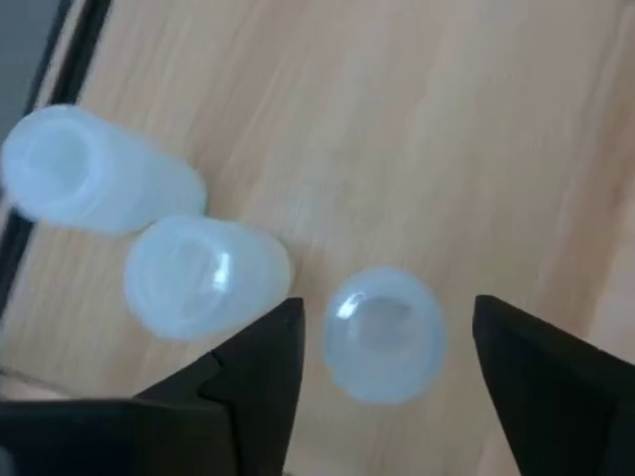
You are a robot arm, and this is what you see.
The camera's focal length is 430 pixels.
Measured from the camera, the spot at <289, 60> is 173 millimetres away.
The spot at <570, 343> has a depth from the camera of 74 millimetres.
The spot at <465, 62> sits 161 millimetres from the camera.
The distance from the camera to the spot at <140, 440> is 40 millimetres.
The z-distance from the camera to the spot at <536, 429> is 74 millimetres.
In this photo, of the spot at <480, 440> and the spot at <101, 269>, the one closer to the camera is the spot at <480, 440>.
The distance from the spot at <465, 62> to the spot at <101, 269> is 166 millimetres.
